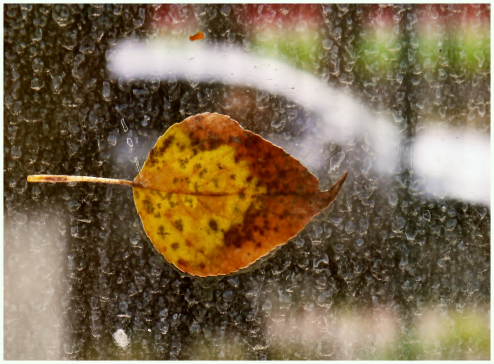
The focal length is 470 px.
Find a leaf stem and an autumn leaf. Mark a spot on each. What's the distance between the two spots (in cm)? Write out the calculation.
Leaf stem: at (76, 179), depth: about 13.4 cm
Autumn leaf: at (220, 194), depth: about 13.0 cm
Gap in the image plane: about 4.2 cm
Depth gap = 13.4 - 13.0 = 0.4 cm
Distance = sqrt(gap in the image plane^2 + depth gap^2) = sqrt(4.2^2 + 0.4^2) = 4.2 cm
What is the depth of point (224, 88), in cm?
14.1
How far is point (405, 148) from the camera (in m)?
0.143
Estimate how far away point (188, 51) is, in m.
0.142
